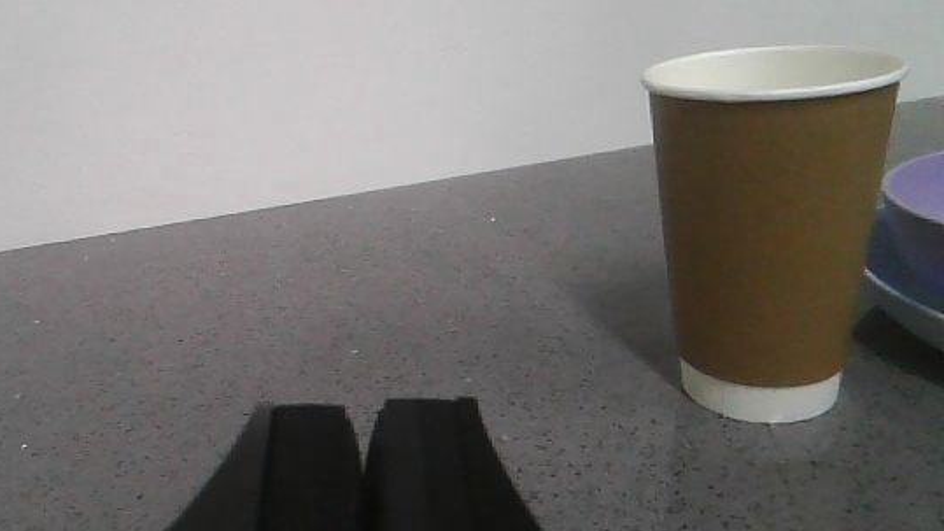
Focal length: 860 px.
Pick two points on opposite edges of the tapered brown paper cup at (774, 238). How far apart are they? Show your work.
True size ≈ 14.9 cm
Opposite edges: (774, 46), (774, 423)
Size in pixels = 423 - 46 = 377 px
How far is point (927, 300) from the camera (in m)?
0.36
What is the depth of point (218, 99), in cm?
65.4
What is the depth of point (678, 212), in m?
0.33
